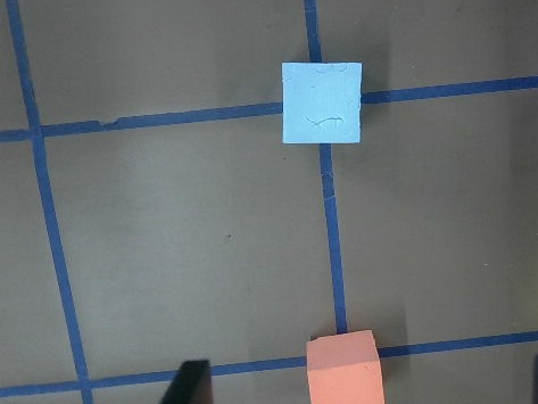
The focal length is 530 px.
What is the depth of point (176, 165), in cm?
44.9
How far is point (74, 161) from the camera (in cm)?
44.6
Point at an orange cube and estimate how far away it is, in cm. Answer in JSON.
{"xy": [344, 365], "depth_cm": 42.5}
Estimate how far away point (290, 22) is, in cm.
43.2
